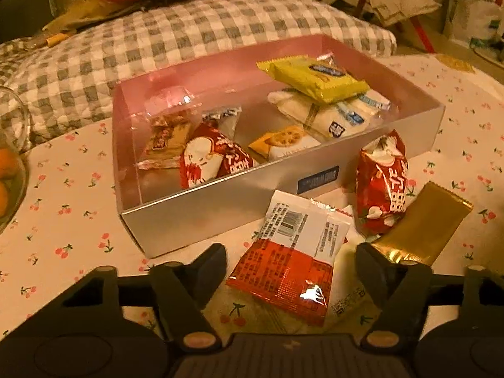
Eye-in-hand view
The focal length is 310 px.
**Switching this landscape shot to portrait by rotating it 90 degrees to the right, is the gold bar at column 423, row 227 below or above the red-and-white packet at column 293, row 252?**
below

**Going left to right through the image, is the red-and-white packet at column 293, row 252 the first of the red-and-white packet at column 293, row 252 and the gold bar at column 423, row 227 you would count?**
yes

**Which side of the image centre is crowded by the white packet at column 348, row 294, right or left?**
right

